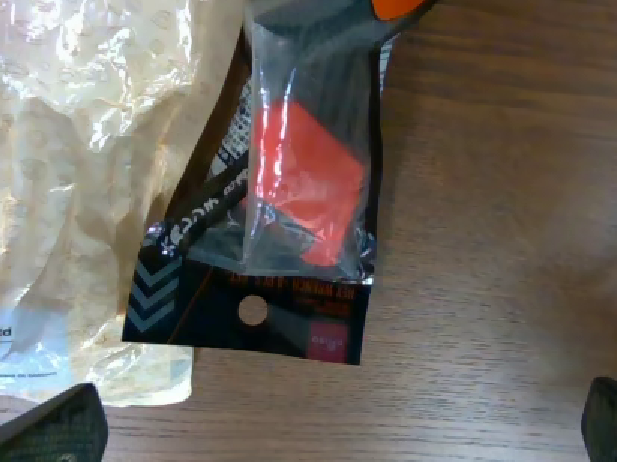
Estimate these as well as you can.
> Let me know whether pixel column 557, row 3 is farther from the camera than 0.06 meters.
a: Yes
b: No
a
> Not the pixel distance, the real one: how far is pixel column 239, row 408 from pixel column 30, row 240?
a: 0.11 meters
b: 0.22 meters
a
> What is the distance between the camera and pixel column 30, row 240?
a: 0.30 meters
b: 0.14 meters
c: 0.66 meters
b
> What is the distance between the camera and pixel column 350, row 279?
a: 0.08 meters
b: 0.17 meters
b
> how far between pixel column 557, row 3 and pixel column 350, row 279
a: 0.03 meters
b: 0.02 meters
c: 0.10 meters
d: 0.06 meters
c
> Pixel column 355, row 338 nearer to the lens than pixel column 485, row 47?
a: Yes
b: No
b
